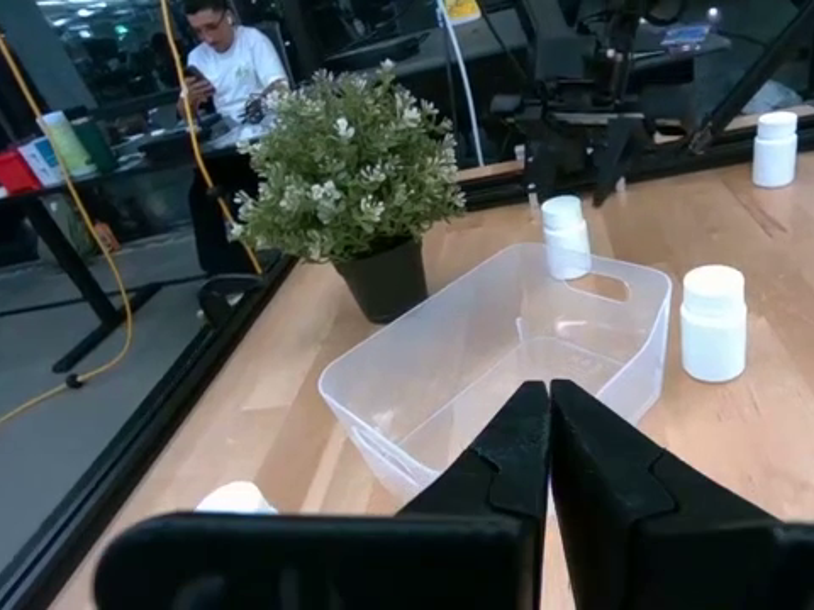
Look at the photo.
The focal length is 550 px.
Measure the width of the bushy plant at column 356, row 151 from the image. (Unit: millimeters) 154 millimeters
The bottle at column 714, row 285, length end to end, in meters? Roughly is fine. 0.08 meters
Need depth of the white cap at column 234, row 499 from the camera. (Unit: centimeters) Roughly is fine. 27 centimeters
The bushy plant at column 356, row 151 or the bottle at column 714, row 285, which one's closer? the bottle
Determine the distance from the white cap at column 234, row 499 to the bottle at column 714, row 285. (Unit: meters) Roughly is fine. 0.30 meters
